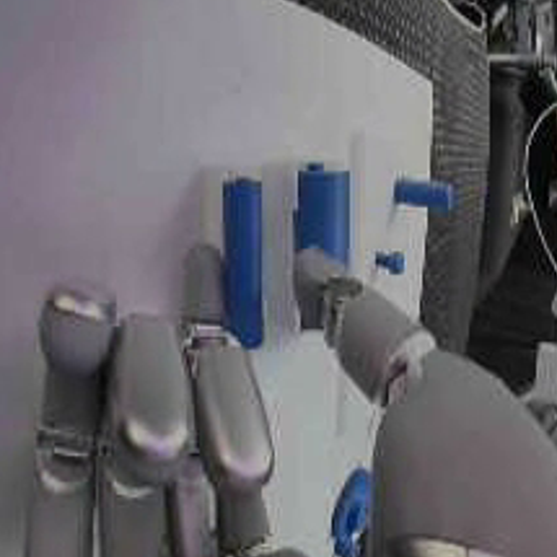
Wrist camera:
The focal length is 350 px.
how much further is the spot at pixel (454,260) than the spot at pixel (169,273) from the cam
~32.0 centimetres

If you stretched a string from the spot at pixel (37,60) straight to the spot at pixel (449,283), how long would it be?
~47.1 centimetres

What's the distance between the spot at pixel (454,260) and the spot at pixel (465,19)?
~26.7 centimetres

How far away from the viewer does the spot at pixel (37,60) sit?
~8.1 centimetres

Say the depth of the spot at pixel (465,19).
~39.3 centimetres

